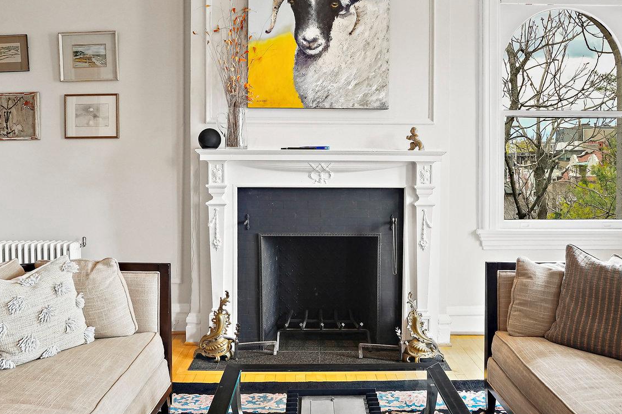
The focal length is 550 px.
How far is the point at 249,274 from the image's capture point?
340cm

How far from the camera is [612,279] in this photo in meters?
2.16

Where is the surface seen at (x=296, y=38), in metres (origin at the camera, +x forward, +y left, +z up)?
(3.32, 0.09, 1.05)

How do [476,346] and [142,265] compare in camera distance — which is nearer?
[142,265]

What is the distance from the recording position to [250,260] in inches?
134

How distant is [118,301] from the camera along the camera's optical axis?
2382 mm

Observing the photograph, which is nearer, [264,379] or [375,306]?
[264,379]

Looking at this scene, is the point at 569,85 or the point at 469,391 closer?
the point at 469,391

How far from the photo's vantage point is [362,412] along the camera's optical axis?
1813mm

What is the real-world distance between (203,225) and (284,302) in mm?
744

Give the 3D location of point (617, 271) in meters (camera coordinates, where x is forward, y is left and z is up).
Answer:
(2.18, -1.21, -0.25)

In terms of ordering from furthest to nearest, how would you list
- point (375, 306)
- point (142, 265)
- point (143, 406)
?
point (375, 306), point (142, 265), point (143, 406)

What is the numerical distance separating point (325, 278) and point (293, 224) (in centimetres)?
49

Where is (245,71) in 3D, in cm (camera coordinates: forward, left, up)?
(334, 40, 85)

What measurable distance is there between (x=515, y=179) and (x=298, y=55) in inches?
66.1

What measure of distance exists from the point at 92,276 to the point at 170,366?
56 centimetres

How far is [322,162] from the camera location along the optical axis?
328 centimetres

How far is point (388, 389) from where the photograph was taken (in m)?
2.03

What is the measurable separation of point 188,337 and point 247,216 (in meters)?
0.85

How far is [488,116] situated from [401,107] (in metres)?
0.60

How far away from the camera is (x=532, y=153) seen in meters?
3.67

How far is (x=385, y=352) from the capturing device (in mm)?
3332

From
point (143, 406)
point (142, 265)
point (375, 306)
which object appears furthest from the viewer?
point (375, 306)
